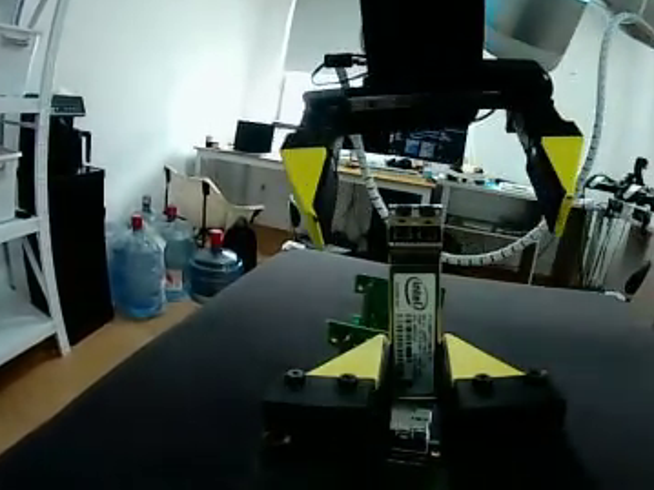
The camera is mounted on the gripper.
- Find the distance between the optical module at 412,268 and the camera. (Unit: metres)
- 0.10 metres
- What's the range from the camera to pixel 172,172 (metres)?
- 2.18 metres
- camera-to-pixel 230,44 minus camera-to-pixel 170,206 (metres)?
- 0.74 metres
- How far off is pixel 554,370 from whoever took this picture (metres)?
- 0.39 metres
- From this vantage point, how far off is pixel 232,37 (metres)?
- 2.71 metres
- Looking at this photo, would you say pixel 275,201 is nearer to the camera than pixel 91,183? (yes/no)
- no
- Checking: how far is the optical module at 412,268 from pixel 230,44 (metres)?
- 3.19 metres
